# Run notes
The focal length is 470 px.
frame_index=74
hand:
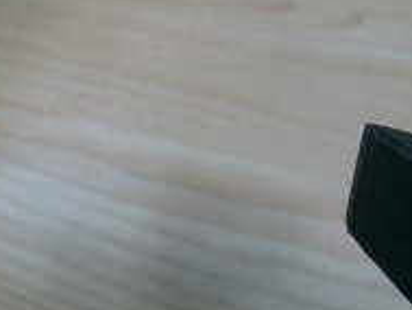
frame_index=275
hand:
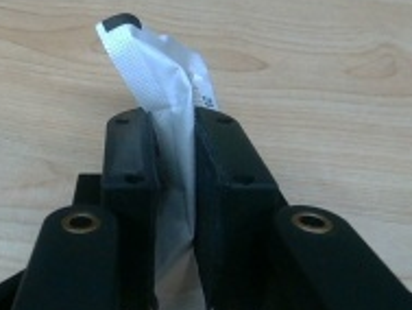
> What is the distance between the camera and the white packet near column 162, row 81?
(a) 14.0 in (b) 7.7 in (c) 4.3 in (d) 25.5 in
c
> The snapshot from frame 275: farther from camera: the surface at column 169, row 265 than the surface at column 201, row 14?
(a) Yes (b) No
b
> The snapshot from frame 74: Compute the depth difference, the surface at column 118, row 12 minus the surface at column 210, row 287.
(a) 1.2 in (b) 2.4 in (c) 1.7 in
b
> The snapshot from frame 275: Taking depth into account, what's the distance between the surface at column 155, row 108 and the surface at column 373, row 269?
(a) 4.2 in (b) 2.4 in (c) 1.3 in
b
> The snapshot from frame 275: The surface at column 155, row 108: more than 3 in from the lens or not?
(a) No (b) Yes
b
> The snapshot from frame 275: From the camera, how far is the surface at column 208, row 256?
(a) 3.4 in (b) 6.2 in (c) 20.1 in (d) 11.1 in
a
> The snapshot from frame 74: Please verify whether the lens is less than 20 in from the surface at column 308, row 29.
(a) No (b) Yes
b
